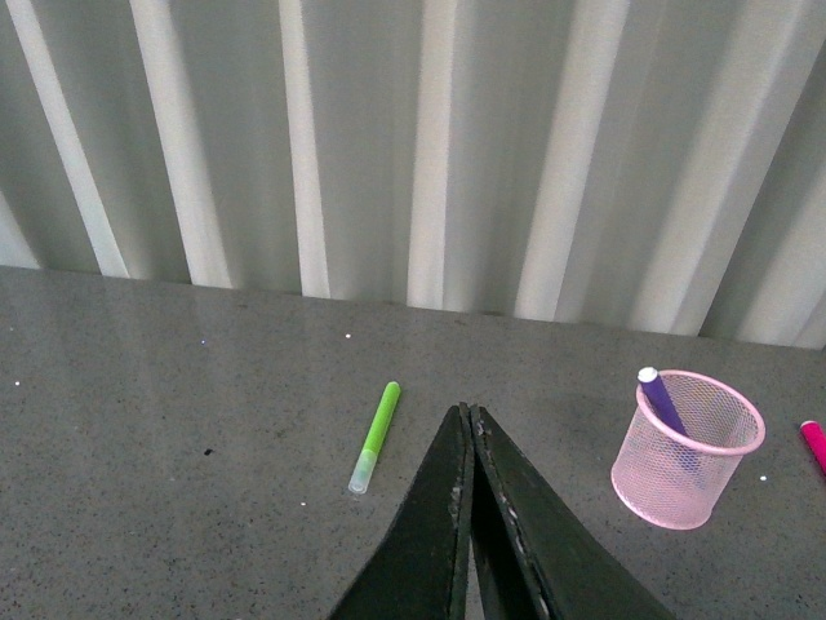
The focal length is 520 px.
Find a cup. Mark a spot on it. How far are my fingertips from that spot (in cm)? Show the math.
Where the fingertips would meet: at (457, 426), depth: about 10.2 cm
Cup: at (669, 477), depth: about 38.4 cm
Ahead = object depth - fingertip depth = 38.4 - 10.2 = 28.2 cm
Right of the fingertips: about 18.4 cm
Down from the fingertips: about 9.9 cm
Total distance = sqrt(ahead^2 + right^2 + down^2) = sqrt(28.2^2 + 18.4^2 + 9.9^2) = 35.1 cm
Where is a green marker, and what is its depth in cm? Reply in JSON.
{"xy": [363, 472], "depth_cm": 43.3}
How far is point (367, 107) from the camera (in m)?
0.578
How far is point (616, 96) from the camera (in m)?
0.522
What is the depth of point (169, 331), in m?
0.617
